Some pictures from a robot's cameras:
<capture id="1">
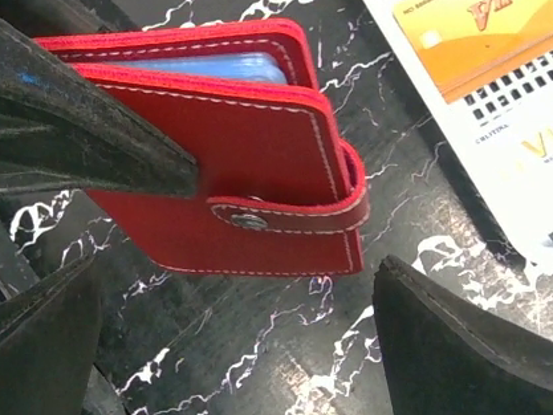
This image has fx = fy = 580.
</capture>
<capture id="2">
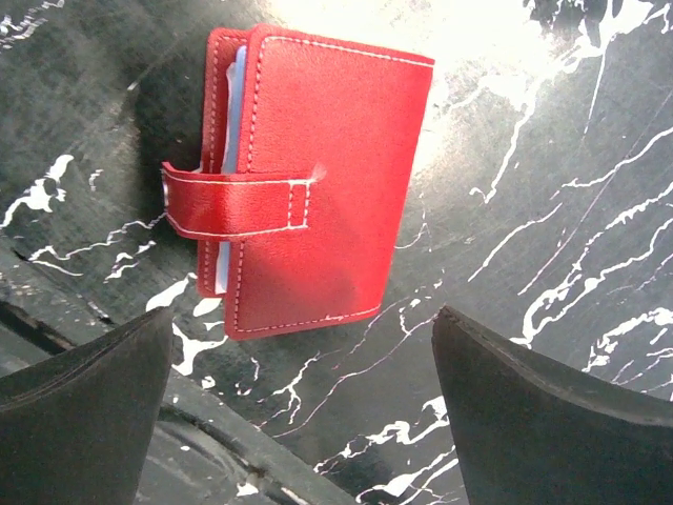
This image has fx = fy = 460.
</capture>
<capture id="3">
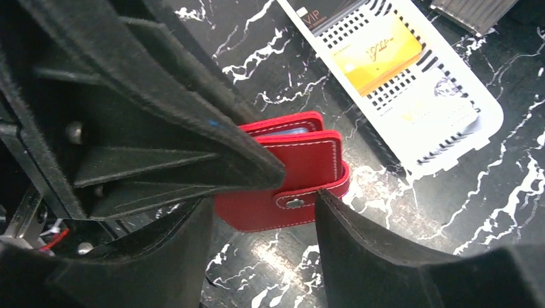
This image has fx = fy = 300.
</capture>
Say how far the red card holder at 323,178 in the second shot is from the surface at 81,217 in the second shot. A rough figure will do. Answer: Approximately 0.10 m
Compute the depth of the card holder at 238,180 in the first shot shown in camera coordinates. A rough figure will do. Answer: Approximately 0.14 m
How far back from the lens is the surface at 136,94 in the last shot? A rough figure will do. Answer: Approximately 0.07 m
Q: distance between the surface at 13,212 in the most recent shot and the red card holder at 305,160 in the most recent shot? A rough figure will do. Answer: Approximately 0.10 m
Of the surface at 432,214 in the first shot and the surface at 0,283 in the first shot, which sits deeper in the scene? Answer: The surface at 0,283 in the first shot
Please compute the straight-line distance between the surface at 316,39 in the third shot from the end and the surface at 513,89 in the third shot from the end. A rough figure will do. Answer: Approximately 0.12 m
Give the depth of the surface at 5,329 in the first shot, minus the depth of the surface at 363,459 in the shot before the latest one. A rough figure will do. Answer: -0.17 m
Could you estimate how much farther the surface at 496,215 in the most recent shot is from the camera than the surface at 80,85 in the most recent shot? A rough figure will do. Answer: Approximately 0.23 m
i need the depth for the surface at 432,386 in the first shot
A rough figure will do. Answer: Approximately 0.10 m
